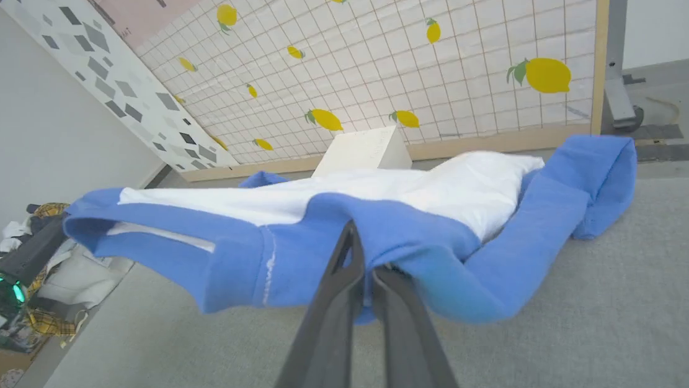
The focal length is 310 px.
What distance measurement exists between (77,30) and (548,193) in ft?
4.91

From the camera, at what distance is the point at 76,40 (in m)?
1.11

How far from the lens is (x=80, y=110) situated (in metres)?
1.67

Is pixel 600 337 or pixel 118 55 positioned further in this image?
pixel 118 55

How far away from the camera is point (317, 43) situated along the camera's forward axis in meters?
0.77

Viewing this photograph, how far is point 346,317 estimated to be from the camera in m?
0.07

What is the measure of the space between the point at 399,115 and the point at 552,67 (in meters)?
0.37

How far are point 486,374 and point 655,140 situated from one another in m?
0.75

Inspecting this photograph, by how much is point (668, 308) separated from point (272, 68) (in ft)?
3.05

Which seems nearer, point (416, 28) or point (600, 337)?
point (600, 337)

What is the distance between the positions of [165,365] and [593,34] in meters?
0.83

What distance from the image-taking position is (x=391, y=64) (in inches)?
29.11

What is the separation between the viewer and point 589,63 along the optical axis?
22.14 inches

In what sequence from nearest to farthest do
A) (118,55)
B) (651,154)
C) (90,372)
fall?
(90,372) → (651,154) → (118,55)

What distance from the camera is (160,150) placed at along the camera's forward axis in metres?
1.55

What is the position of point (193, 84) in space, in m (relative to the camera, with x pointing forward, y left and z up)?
(1.074, 0.519, 0.379)

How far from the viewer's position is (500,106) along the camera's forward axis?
0.70 meters

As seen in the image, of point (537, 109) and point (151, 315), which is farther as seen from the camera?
point (537, 109)

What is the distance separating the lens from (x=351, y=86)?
833 millimetres

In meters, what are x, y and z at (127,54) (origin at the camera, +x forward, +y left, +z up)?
(1.071, 0.752, 0.484)

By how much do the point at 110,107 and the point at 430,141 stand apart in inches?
56.56

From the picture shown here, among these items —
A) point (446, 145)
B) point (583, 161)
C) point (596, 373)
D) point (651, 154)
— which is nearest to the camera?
point (596, 373)

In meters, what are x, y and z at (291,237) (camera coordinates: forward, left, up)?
(0.118, 0.020, -0.017)
